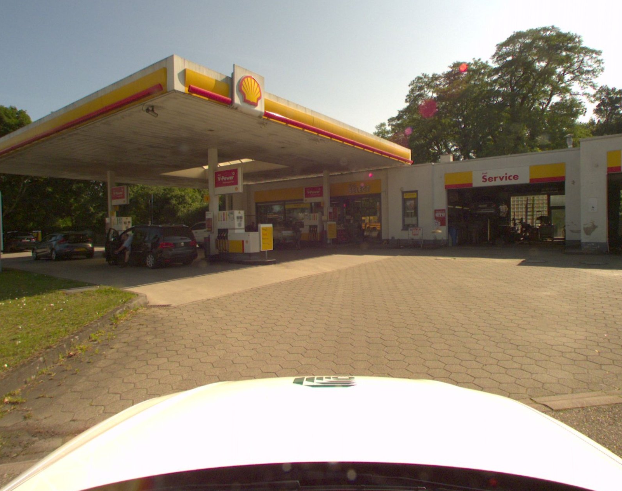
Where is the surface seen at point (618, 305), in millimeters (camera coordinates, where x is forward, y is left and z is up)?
(6461, -5352, -1031)

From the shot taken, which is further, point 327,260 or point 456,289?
point 327,260

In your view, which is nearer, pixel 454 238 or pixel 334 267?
pixel 334 267

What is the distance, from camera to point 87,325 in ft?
18.8

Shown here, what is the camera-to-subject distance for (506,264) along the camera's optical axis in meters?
11.9

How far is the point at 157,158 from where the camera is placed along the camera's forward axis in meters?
18.1

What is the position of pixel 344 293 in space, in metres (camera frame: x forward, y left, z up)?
(8.50, -0.77, -1.05)

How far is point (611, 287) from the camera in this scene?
7817 mm

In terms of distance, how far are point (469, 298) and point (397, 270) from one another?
14.0 ft

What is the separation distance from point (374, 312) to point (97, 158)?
16.5m

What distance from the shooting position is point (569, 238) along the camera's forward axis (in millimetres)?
16867

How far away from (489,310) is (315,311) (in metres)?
3.04

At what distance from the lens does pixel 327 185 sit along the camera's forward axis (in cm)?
2305

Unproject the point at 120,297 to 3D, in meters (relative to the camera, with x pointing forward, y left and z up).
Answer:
(7.96, 3.95, -1.06)

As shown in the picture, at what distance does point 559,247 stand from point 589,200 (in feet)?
9.96

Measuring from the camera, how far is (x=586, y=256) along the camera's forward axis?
1302 centimetres

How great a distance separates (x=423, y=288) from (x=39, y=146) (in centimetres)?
1558

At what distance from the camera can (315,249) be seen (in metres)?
21.3

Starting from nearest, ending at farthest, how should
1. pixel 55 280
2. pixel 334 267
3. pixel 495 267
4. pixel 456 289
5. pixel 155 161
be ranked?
pixel 456 289 < pixel 55 280 < pixel 495 267 < pixel 334 267 < pixel 155 161

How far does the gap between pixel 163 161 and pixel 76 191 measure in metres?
21.6

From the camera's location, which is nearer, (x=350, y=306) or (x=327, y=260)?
(x=350, y=306)

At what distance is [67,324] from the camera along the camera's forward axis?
5757 mm

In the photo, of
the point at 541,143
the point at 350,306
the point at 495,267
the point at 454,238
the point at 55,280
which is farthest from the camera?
the point at 541,143
